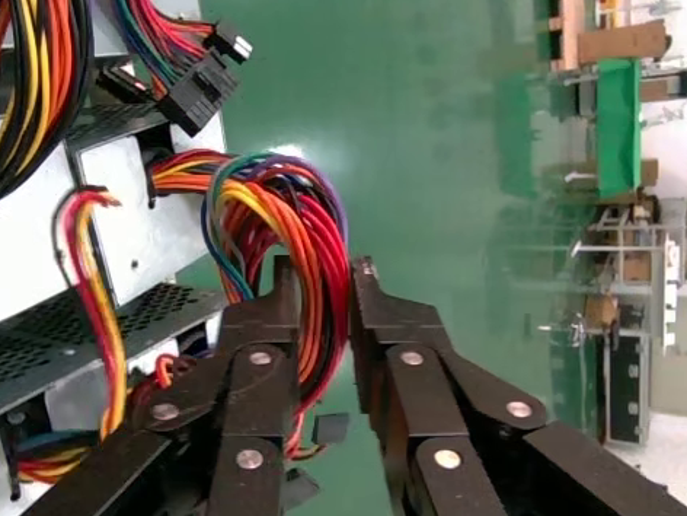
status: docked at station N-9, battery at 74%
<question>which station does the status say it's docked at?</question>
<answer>station N-9</answer>
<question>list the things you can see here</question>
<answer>gripper jaws, bundles of coloured wires, black connectors, metal casings with perforated panels, a shiny floor and some background equipment.</answer>
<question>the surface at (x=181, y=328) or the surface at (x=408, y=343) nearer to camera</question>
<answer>The surface at (x=408, y=343)</answer>
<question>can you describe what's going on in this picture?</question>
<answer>a black gripper is reaching down towards a bundle of colourful wires coming out of a metal unit, with a shiny floor and some cluttered shelving or equipment in the background.</answer>
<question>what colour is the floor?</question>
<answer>green</answer>
